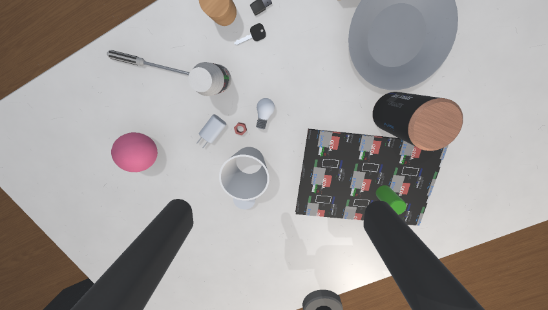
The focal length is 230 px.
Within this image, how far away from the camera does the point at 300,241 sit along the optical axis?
489 mm

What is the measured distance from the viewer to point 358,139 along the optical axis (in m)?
0.408

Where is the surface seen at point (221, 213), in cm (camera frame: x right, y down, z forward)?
(-10.4, 11.7, 46.9)

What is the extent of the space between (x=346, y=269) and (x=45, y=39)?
137.3 cm

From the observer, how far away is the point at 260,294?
53.8 cm

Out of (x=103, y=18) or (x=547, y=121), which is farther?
(x=103, y=18)

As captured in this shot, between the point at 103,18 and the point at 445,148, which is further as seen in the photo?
the point at 103,18

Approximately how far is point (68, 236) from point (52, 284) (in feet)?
4.498

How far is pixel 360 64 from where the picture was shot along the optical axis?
1.184 feet

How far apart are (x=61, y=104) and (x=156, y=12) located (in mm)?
231

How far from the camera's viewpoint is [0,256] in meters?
1.307

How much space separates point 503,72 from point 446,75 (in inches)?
3.57

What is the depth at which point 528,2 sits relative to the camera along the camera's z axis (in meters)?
0.348

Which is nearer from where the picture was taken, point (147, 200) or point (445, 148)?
point (445, 148)

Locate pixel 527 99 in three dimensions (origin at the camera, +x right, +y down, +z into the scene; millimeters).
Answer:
(426, -94, 393)

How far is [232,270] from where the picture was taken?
1.691ft

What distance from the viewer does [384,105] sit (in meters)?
0.362
